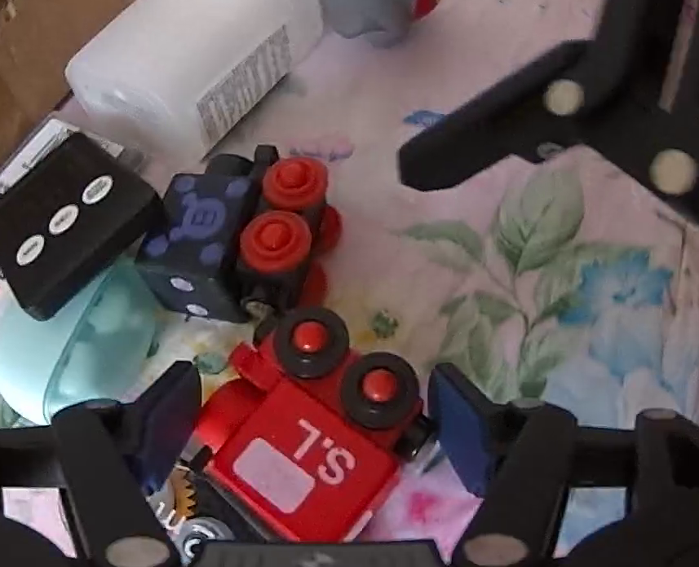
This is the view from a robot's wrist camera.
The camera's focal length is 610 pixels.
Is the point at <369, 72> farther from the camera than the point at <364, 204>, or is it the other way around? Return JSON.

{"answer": "point at <369, 72>"}

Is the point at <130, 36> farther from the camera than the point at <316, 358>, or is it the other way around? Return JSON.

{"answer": "point at <130, 36>"}

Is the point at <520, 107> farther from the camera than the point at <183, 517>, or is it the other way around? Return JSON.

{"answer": "point at <183, 517>"}

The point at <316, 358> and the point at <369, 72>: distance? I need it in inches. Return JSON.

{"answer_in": 5.3}

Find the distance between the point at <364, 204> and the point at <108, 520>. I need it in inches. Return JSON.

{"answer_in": 5.9}

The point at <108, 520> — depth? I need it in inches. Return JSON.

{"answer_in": 2.6}

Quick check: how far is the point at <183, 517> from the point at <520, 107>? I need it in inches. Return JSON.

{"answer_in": 5.0}

